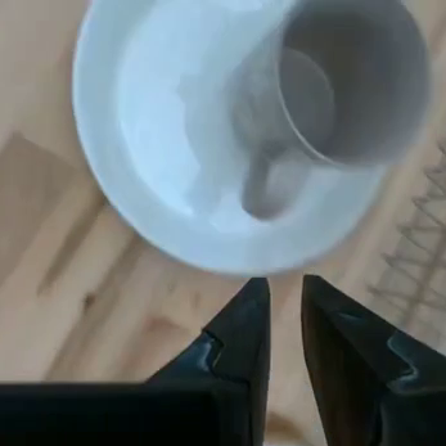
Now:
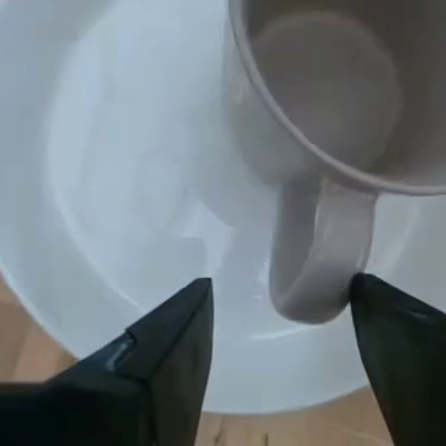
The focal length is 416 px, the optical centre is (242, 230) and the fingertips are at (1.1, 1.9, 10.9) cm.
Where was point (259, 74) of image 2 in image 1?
[278, 77]
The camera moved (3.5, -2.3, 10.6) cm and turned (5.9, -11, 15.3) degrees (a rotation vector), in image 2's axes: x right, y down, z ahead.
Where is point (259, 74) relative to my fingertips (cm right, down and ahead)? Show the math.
Same point in image 1: (278, 77)
Lens distortion: small
Without the rotation = (278, 77) rotated by (-5.9, 11, -15.3) degrees = (321, 106)
Parallax in x = 321 - 259 = 62 px
Pixels from centre = 321 - 242 = 79 px
Depth = (focal length · move right - pixels from centre · move ahead) / parallax = (416 · 3.5 - 79 · 10.6) / 62 = (1456 - 837.4) / 62 = 618.6 / 62 = 10.0 cm
Right of the camera = (x - centre x) · depth / focal length = (259 - 242) · 10.0 / 416 = 0.4 cm
Down from the camera = (y - centre y) · depth / focal length = (74 - 230) · 10.0 / 416 = -3.8 cm
From the fingertips = (right, down, depth) - fingertips = (0.4, -3.8, 10.0) - (1.1, 1.9, 10.9) = (-0.7, -5.7, -0.9) cm
Is that point where the fingertips would close? no
